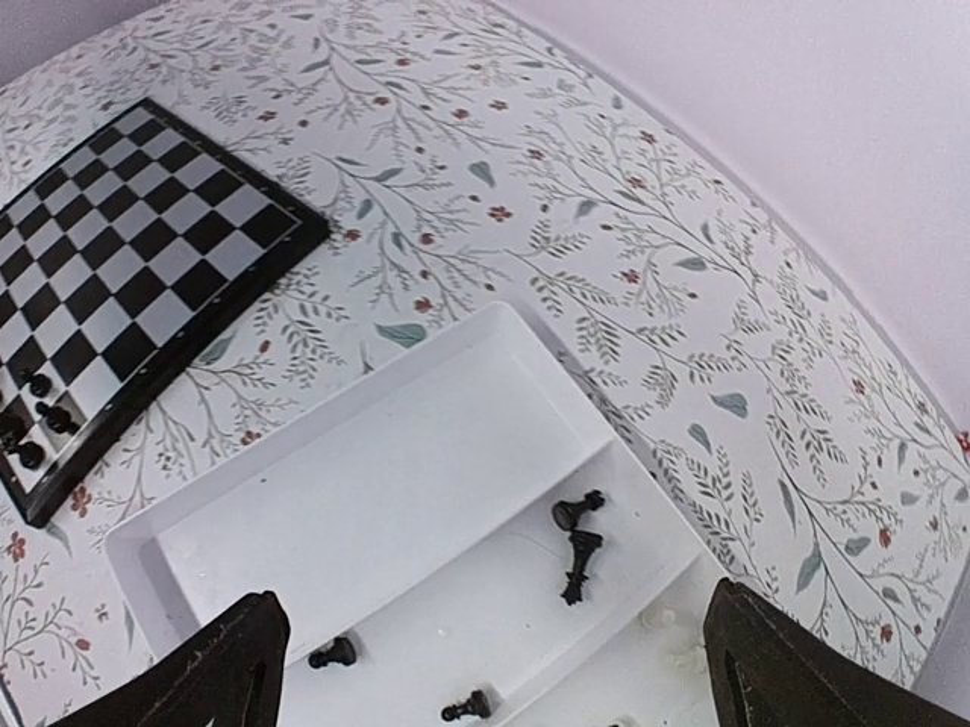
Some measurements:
Euclidean distance to the white compartmented tray near column 388, row 514 from fingertips ... 184mm
sideways move to the pawn near column 341, row 652 ... Left 73mm
wrist cam up-down from the gripper axis to the board near column 149, row 235 ... Up 36mm
the board near column 149, row 235 horizontal side vs hand ... Left
gripper approach offset of the board near column 149, row 235 ... 257mm
tool tip to the pawn near column 341, row 652 along axis ... 76mm
Wrist image vertical direction from the gripper's centerline for the pawn near column 341, row 652 ... Down
